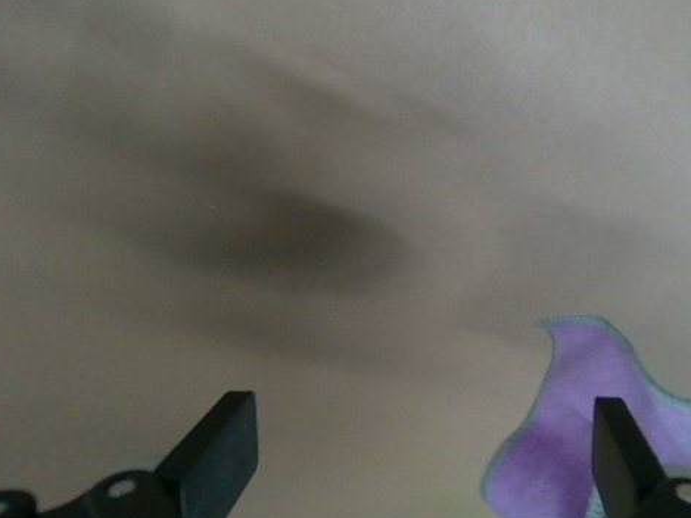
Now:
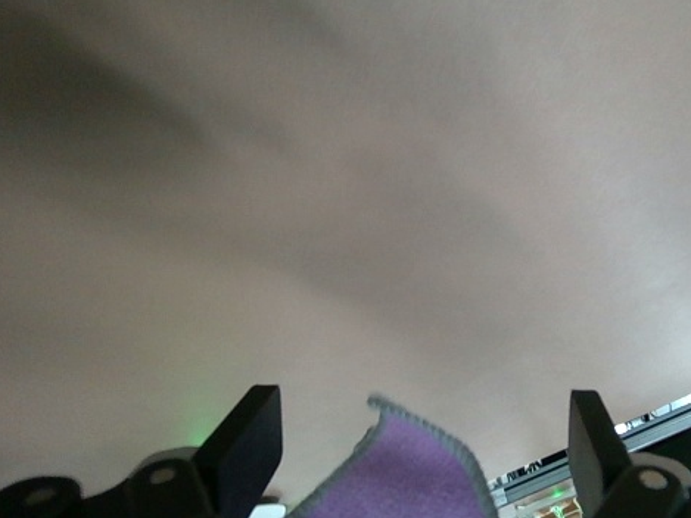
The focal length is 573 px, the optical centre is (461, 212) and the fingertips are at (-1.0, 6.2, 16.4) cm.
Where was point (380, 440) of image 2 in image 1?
[558, 353]
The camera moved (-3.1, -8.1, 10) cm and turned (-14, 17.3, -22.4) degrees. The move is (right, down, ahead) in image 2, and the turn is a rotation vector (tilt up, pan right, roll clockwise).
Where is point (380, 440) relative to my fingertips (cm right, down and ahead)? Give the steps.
Match in image 1: (558, 353)
Lens distortion: small
With the camera's turn undone = (558, 353) rotated by (14, -17.3, 22.4) degrees = (354, 205)
Shift in y = 205 - 440 = -235 px
Pixels from centre = 205 - 212 = -7 px
Depth = (focal length * move down - pixels from centre * move ahead) / shift = (573 * (-8.1) - (-7) * 10) / (-235) = (-4641.3 - (-70)) / (-235) = -4571.3 / (-235) = 19.5 cm
Right of the camera = (x - centre x) * depth / focal length = (380 - 461) * 19.5 / 573 = -2.8 cm
Down from the camera = (y - centre y) * depth / focal length = (440 - 212) * 19.5 / 573 = 7.8 cm
From the fingertips = (right, down, depth) - fingertips = (-2.8, 7.8, 19.5) - (-1.0, 6.2, 16.4) = (-1.8, 1.6, 3.1) cm
Would the fingertips close on that exact spot? no
